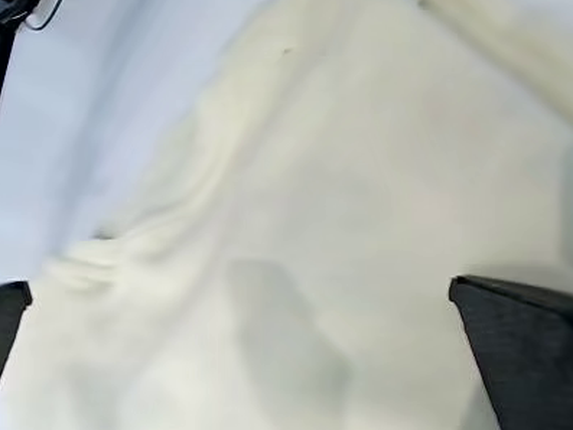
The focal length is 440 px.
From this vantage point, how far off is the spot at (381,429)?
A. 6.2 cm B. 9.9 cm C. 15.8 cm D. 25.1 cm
B
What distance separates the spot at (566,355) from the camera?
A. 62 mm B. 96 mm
A
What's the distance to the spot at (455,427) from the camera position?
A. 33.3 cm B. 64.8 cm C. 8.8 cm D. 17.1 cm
C
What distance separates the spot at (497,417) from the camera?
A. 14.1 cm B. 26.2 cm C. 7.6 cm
C
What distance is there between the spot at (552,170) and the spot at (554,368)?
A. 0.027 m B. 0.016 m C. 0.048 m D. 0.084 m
C
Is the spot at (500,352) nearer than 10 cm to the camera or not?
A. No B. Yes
B
